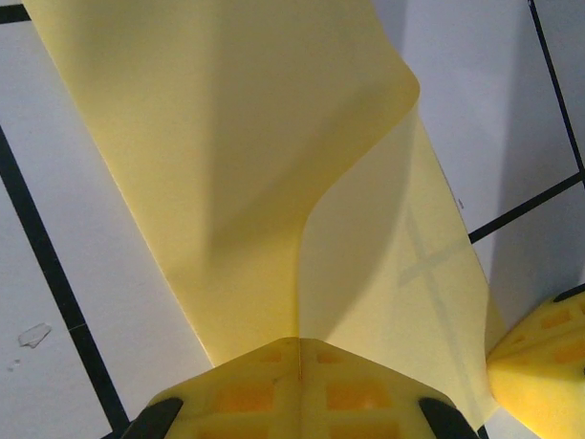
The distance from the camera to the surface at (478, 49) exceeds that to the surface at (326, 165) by 3 cm.
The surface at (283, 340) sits 9 cm from the camera.
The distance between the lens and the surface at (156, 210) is 9 cm.
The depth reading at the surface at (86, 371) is 9 cm.
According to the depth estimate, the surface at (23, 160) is 8 cm from the camera.
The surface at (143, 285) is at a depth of 9 cm.
